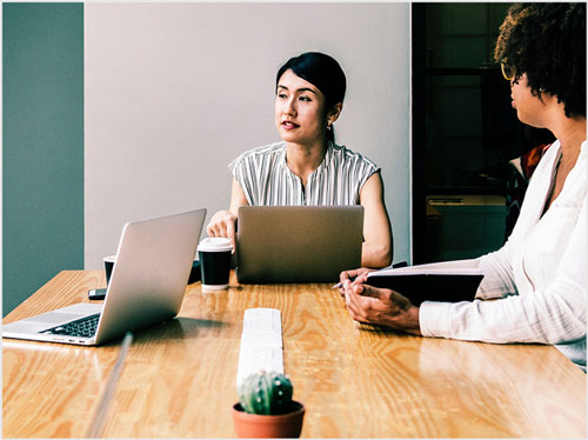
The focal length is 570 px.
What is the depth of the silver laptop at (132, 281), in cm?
112.6
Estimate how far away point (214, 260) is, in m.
1.586
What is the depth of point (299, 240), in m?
1.661
